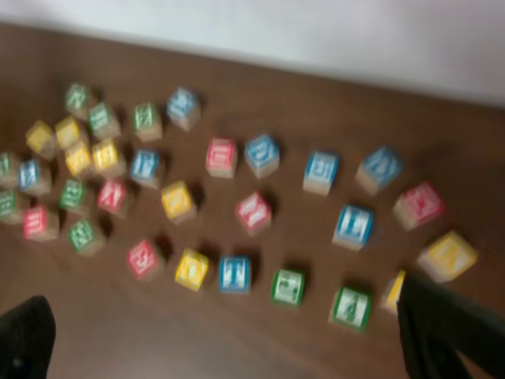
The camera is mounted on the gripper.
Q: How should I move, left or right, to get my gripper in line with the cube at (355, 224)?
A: The answer is right.
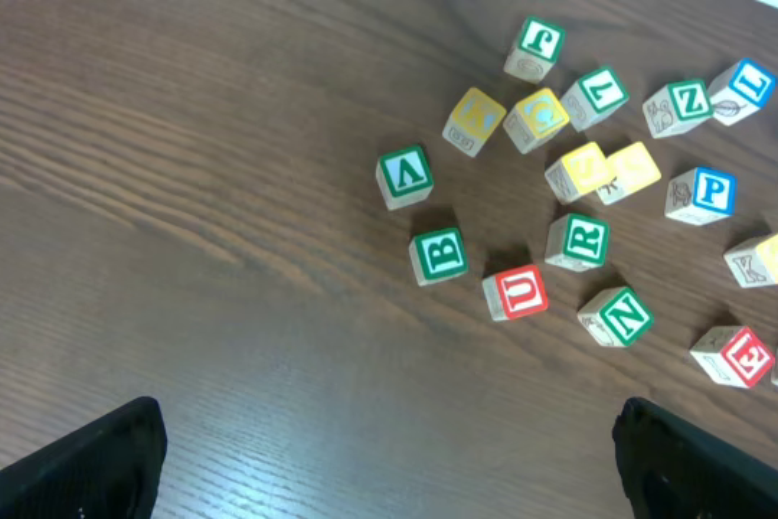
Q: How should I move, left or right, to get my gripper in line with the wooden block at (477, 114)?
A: The answer is right.
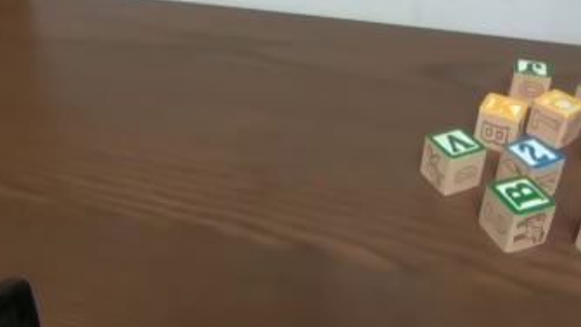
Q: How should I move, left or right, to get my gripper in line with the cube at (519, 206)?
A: The answer is right.
